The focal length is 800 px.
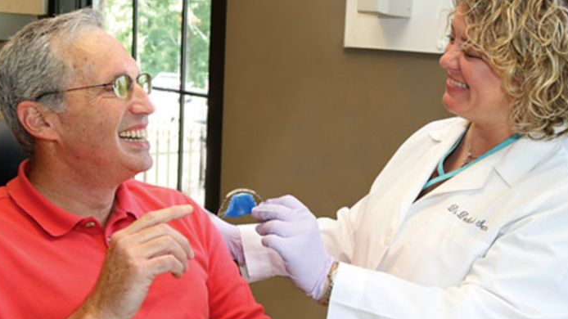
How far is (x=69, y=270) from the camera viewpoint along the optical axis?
142cm

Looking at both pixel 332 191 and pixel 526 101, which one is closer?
pixel 526 101

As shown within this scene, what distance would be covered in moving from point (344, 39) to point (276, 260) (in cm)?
95

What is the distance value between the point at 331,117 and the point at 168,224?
104 centimetres

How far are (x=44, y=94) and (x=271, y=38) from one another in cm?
132

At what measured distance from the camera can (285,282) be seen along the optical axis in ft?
9.12

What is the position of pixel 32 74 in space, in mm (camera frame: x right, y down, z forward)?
(-462, -155, 1496)

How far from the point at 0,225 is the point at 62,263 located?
0.13 metres

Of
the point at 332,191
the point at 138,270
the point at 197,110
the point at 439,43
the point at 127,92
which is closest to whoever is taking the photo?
the point at 138,270

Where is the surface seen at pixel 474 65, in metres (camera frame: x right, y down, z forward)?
(0.34, -0.17, 1.42)

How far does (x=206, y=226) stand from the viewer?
1.70 metres

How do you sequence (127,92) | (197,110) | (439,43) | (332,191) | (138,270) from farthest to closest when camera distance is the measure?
(197,110)
(332,191)
(439,43)
(127,92)
(138,270)

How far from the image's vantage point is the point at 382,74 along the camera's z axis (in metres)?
2.38

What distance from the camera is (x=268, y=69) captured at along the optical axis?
275cm

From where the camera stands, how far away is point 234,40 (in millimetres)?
2861

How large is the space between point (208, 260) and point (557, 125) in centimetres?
75

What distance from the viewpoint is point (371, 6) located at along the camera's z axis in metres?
2.20

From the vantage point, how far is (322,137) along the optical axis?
102 inches

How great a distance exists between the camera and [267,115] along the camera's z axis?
109 inches

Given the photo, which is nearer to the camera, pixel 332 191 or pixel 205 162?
pixel 332 191

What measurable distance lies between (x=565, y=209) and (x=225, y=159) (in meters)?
1.77

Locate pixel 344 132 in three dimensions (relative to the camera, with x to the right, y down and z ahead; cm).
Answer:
(19, -8, 251)
